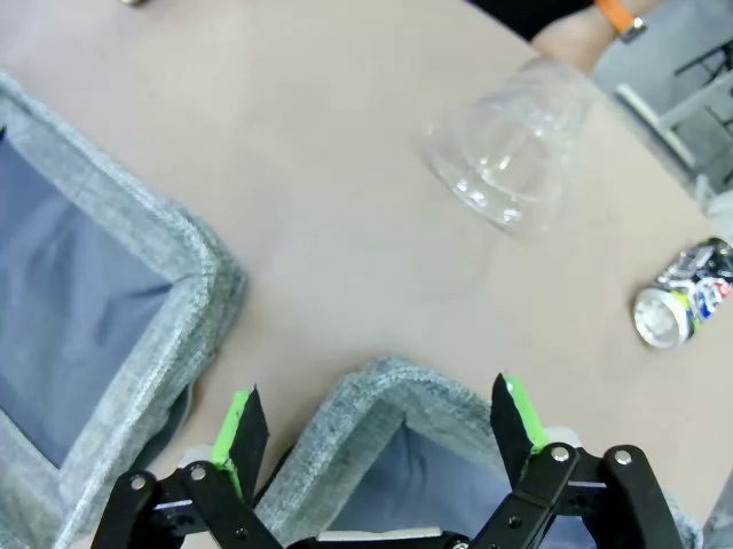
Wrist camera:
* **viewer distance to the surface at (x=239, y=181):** 0.25 m
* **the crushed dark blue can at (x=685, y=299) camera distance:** 0.25 m
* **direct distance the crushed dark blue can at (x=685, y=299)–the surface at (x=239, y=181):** 0.34 m
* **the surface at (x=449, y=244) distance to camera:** 0.27 m
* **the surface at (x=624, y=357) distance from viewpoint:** 0.28 m
